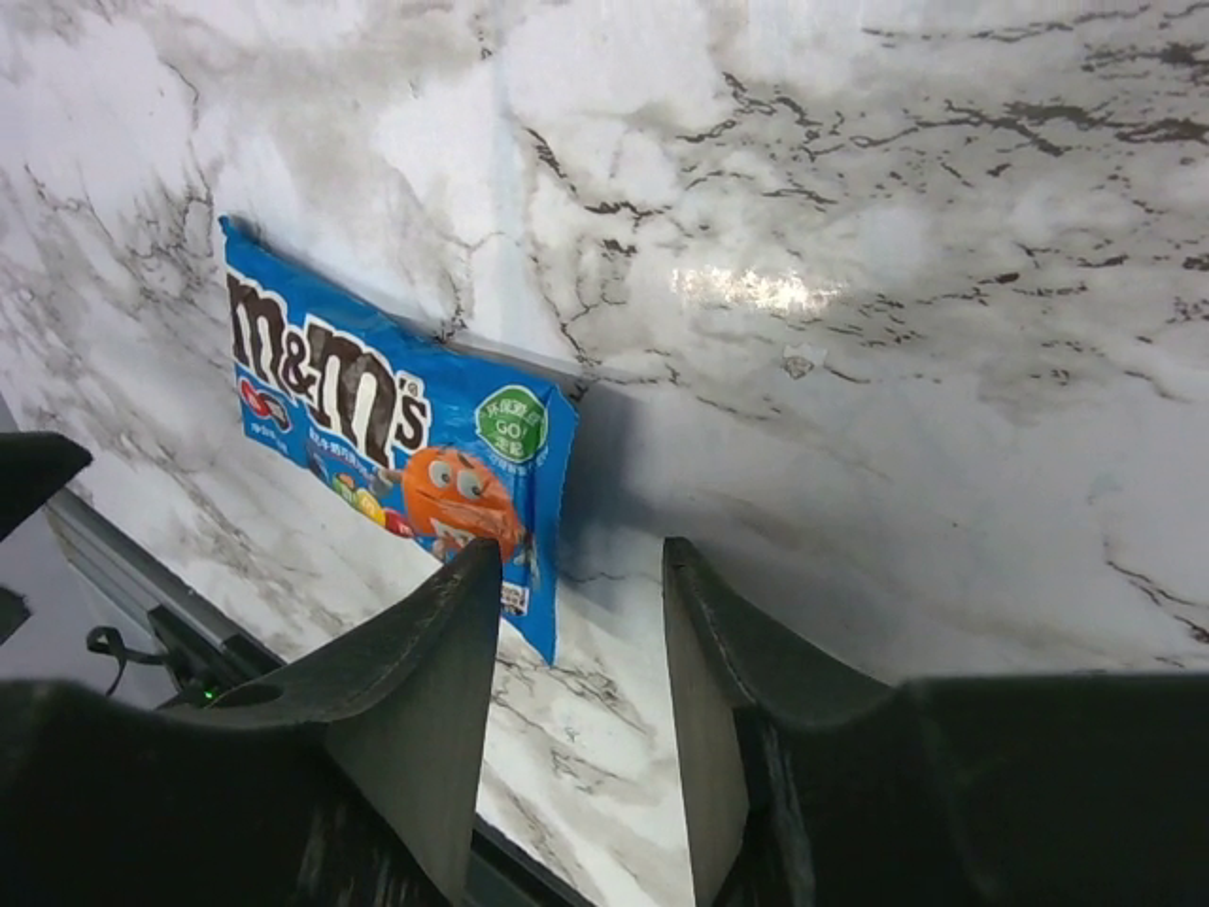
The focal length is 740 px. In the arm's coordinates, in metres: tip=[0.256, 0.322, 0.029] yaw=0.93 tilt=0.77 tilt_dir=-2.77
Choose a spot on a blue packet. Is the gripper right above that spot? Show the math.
Blue packet: pixel (442, 443)
Going straight down, the gripper lands at: (622, 524)
Offset right in the picture ~ -0.033 m
Offset up in the picture ~ 0.016 m
Picture right, in the arm's axes = (cos(yaw), sin(yaw)) = (cos(0.93), sin(0.93)) = (0.598, 0.802)
Picture up, in the arm's axes = (-sin(yaw), cos(yaw)) = (-0.802, 0.598)
Move = offset right * picture right + offset up * picture up = -0.033 * (0.598, 0.802) + 0.016 * (-0.802, 0.598) = (-0.033, -0.017) m
Goal = tip + move = (0.256, 0.322) + (-0.033, -0.017) = (0.223, 0.305) m
Length of the move = sqrt((-0.033)**2 + (-0.017)**2) = 0.037 m
Lined up (within 0.02 m)? 0.037 >= 0.02, so no
